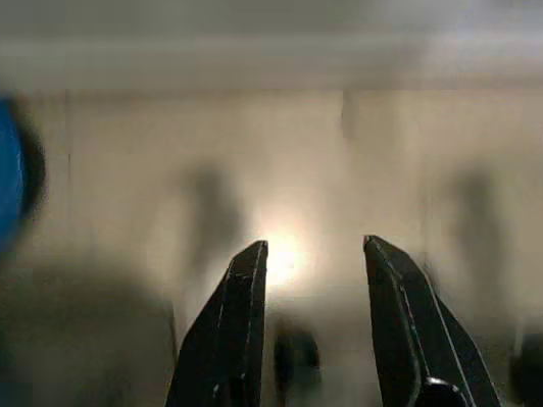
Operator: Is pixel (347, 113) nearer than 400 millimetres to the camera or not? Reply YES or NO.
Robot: NO.
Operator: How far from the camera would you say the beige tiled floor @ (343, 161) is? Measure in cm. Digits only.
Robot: 69
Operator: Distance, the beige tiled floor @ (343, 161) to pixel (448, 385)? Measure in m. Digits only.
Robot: 0.64
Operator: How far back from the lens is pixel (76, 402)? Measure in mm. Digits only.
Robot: 628
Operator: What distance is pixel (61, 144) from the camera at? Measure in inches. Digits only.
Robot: 26
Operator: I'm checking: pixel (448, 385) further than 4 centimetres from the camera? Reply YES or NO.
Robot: YES.
